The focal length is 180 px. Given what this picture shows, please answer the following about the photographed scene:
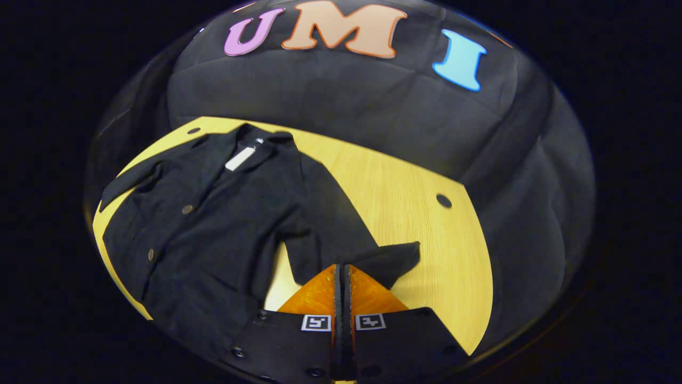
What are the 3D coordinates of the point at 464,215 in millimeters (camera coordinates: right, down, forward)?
(319, 19, 358)

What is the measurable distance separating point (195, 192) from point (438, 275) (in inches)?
17.54

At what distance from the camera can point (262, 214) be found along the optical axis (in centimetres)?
24.5

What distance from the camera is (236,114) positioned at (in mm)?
507

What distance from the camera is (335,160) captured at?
1.329 feet

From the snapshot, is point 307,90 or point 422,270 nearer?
point 422,270

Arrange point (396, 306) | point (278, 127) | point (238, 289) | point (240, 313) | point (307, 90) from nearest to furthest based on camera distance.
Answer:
1. point (396, 306)
2. point (240, 313)
3. point (238, 289)
4. point (307, 90)
5. point (278, 127)

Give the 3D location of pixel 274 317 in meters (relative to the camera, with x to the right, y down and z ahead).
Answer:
(-0.030, 0.058, 0.064)

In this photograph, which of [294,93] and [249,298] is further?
[294,93]

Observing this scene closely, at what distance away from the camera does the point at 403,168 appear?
44.5 centimetres

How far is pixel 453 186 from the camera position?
44.8 centimetres

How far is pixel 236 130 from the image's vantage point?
36.1 centimetres

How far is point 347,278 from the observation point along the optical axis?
4.48 inches

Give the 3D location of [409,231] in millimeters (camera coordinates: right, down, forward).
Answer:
(130, 45, 294)

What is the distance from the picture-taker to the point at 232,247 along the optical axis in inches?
7.87

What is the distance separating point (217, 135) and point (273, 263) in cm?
42.4

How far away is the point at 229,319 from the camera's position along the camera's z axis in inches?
5.29

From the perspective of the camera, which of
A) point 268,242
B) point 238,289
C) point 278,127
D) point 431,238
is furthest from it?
point 278,127

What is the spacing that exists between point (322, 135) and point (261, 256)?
0.48 meters

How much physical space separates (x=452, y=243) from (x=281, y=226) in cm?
31.8

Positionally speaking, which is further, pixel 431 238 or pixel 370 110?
pixel 370 110

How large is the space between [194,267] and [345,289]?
213 mm

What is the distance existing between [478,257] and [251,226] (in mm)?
434
